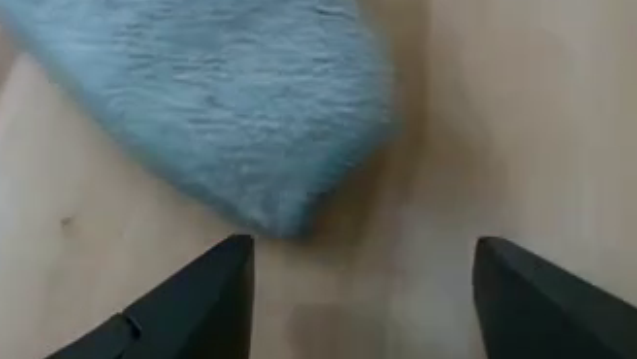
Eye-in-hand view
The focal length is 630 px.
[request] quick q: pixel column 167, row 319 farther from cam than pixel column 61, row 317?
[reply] No
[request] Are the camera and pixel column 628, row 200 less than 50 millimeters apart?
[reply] No
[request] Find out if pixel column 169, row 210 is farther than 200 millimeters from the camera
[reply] No
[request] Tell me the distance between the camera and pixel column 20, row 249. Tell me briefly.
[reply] 128 millimeters from the camera.
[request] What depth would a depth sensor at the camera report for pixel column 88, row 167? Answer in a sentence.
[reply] It's 134 millimeters away.
